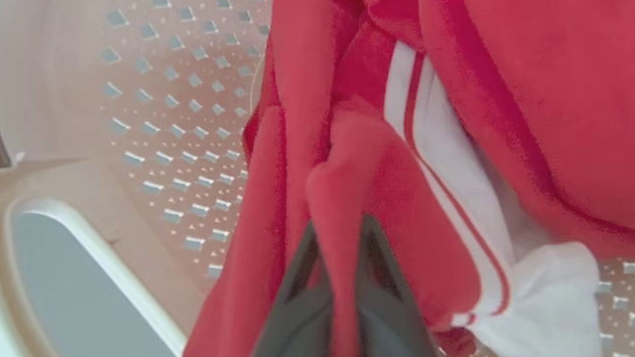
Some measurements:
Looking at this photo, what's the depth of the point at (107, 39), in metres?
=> Around 0.164m.
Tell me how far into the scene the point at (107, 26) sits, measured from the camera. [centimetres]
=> Around 16.3cm.
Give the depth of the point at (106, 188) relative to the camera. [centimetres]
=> Around 14.6cm.
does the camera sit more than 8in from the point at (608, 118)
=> No.
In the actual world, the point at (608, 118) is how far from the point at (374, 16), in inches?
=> Around 3.6in.
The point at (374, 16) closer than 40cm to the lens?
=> Yes.
